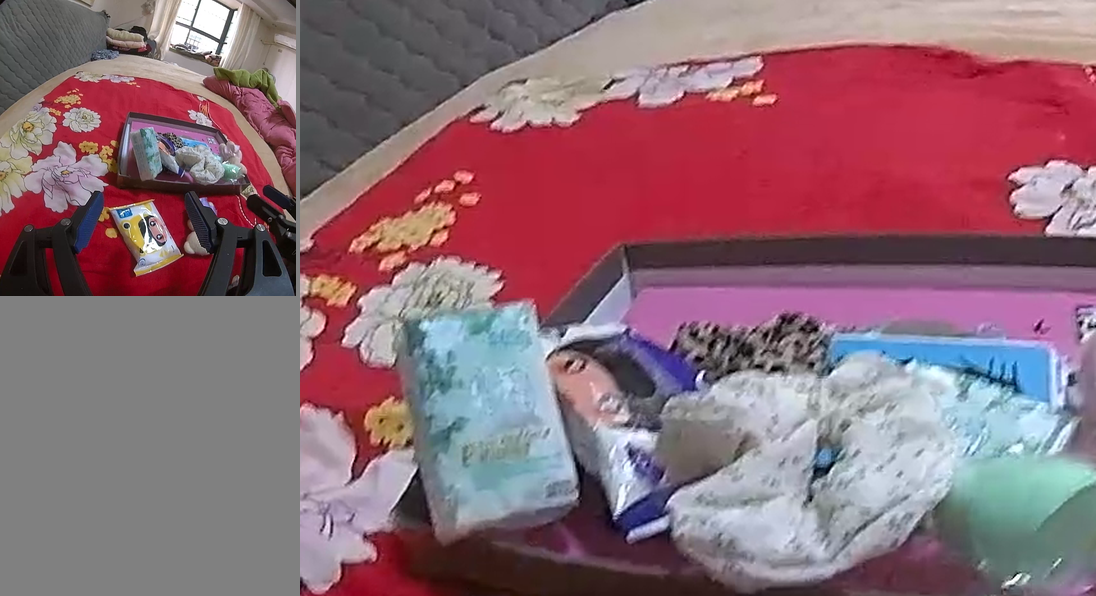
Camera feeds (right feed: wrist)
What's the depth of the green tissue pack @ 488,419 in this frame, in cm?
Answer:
Depth: 25.7 cm.
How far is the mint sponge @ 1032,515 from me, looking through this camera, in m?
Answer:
0.196 m.
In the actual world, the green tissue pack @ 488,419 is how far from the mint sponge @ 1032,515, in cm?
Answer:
roughly 17.5 cm
